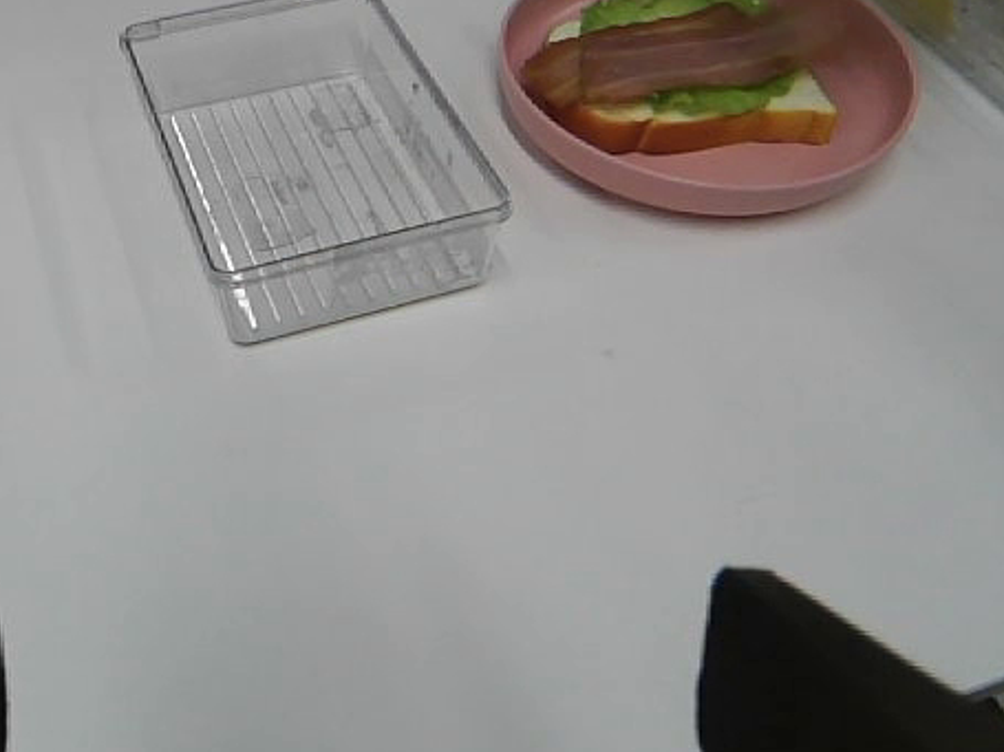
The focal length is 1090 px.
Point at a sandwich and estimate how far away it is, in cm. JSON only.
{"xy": [665, 69], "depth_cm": 54.4}
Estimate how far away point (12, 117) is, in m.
0.575
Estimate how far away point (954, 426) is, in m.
0.446
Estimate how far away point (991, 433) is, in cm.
44.4
